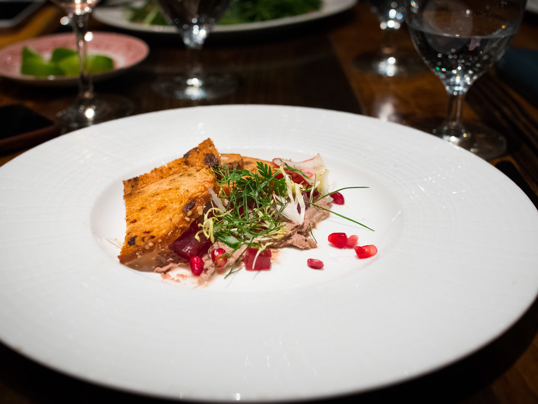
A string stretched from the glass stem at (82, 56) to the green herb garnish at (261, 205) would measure 0.241 m.
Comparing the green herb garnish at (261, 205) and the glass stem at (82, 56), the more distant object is the glass stem.
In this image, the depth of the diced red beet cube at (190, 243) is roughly 0.386 m.
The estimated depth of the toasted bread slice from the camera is 0.396 m.
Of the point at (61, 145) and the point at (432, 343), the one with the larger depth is the point at (61, 145).
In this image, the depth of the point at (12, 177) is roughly 0.404 m.
